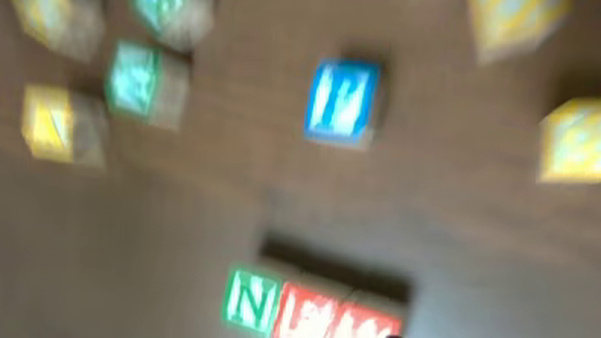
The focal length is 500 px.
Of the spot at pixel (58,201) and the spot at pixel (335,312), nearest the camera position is the spot at pixel (335,312).
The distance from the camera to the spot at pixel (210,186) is 30.0 cm.
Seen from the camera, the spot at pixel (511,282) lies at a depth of 24.0 cm.
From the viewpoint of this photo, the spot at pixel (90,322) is 32.4 cm away.
